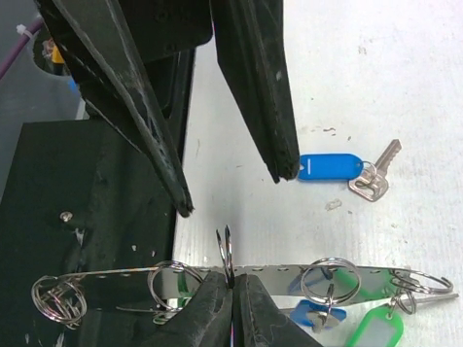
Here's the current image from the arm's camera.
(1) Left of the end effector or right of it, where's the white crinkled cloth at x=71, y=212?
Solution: Not in the image
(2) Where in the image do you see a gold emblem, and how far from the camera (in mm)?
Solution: Not in the image
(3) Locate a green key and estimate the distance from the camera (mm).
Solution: x=376, y=329, 252 mm
